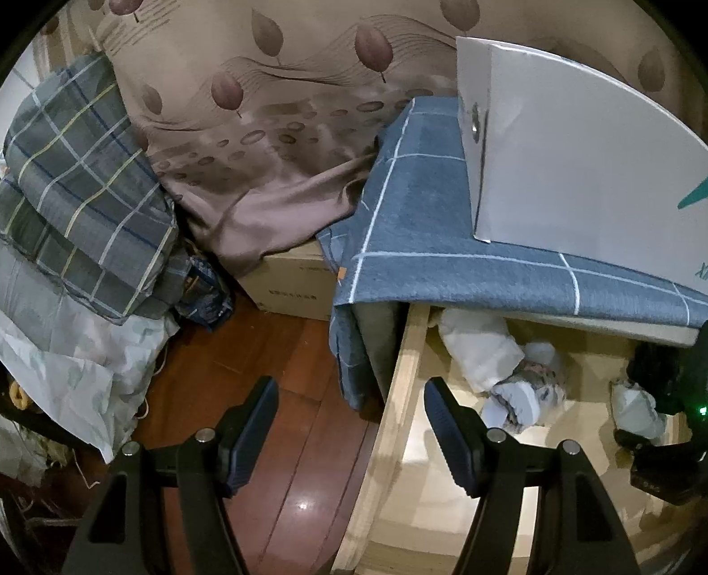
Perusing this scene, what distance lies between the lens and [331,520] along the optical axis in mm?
396

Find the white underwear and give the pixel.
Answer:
(635, 411)

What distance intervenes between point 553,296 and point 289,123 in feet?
1.575

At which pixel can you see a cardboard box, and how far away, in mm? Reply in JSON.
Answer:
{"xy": [288, 283], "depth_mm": 561}

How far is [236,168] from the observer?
513 mm

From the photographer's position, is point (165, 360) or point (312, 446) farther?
point (165, 360)

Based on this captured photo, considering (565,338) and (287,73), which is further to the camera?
(287,73)

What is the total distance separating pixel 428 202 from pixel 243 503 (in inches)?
25.77

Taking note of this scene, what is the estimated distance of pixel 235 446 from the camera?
6.5 cm

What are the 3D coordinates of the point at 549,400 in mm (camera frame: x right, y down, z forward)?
(168, 93, 177)

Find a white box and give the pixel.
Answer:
[579,175]

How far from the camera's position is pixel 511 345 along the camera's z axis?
0.203 metres

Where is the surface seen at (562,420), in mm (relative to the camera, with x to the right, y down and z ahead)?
(202, 123, 184)

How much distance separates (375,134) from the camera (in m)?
0.437

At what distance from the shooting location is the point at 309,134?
44.0 cm

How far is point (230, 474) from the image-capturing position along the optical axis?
0.187 feet

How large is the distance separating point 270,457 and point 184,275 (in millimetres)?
454

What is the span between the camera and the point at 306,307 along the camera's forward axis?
633mm

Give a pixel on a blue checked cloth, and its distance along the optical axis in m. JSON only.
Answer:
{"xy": [422, 198], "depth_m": 0.184}

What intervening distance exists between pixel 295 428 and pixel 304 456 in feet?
0.218

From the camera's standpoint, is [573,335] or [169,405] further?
[169,405]
